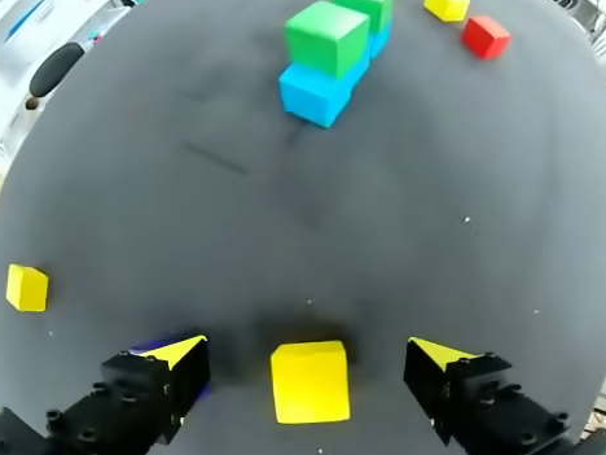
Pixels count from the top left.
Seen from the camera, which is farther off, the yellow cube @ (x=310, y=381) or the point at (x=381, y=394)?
I'd go with the point at (x=381, y=394).
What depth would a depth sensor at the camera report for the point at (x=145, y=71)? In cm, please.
18.4 centimetres.
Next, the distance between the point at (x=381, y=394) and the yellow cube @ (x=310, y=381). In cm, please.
Approximately 4.9 centimetres.
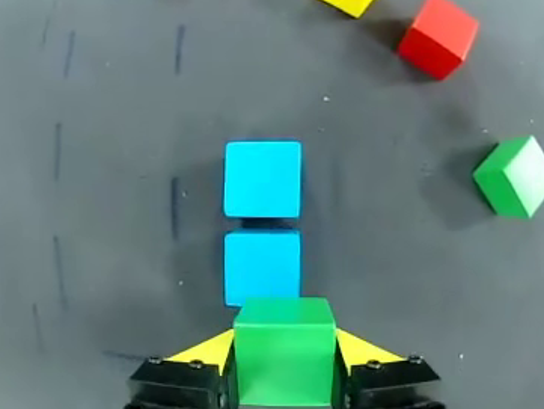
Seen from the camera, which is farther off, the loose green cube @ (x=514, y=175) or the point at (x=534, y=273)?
I'd go with the point at (x=534, y=273).
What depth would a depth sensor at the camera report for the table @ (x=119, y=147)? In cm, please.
16.0 centimetres.
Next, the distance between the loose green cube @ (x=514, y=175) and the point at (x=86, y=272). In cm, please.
Approximately 23.3 centimetres.
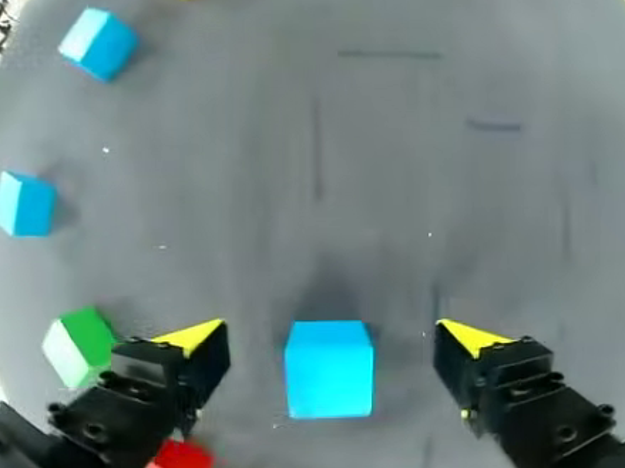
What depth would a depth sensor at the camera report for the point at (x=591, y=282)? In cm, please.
11.7 centimetres.
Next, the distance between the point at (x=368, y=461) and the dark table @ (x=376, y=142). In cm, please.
Approximately 16.4 centimetres.
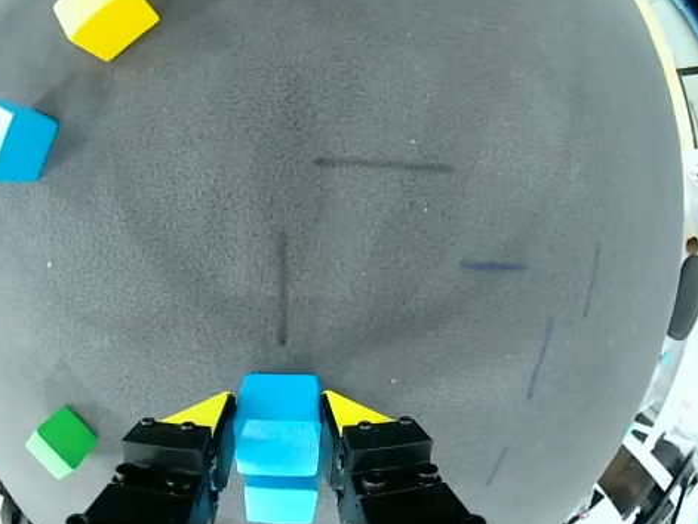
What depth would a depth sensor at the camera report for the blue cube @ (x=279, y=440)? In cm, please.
8.9 centimetres.
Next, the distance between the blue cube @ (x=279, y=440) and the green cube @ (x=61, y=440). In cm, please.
Approximately 12.6 centimetres.
